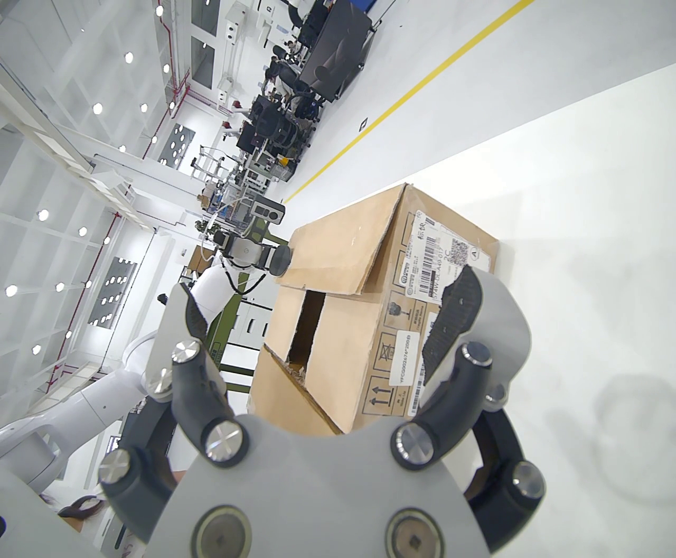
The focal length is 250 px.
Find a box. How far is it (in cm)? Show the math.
Position in the image: (355, 310)
Opposite edges: (313, 399), (424, 194)
Size in the image = √((424 - 313)² + (399 - 194)²) = 233 px
Actual size ≈ 23.4 cm
Distance = focal length · actual size / size in the image = 250 · 23.4 / 233 = 25.1 cm
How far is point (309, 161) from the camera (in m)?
3.671
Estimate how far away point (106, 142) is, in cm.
457.0
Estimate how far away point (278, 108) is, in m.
3.671
